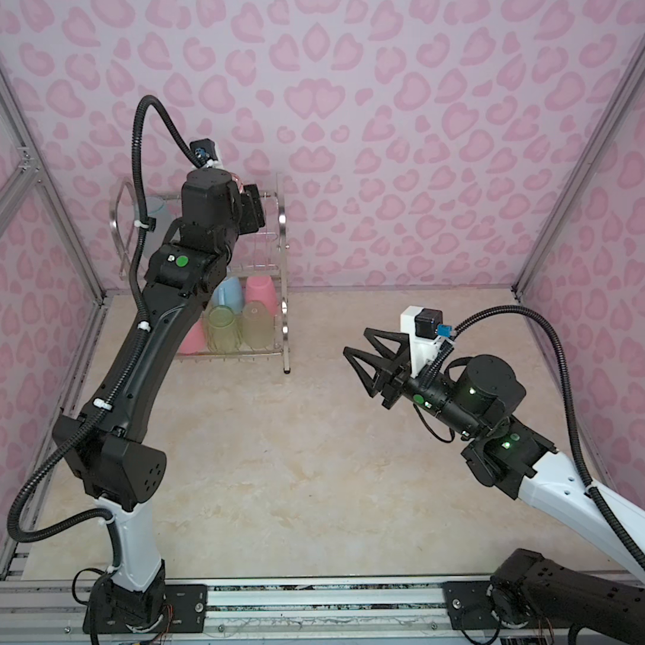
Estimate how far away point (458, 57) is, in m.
0.833
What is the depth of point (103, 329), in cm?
116.7
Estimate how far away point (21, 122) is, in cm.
87.8
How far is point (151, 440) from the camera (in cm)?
95.8
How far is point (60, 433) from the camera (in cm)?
47.3
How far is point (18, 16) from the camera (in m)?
0.769
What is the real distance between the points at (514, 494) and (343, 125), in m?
0.754
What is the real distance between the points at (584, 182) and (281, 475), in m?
0.922
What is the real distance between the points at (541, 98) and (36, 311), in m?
1.154
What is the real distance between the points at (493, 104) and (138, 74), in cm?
70.3
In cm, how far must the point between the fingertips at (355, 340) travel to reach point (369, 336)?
2.8
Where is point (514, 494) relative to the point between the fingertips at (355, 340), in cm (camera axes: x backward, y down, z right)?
13.1, 18.5, 17.5
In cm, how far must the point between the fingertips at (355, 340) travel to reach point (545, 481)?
29.8
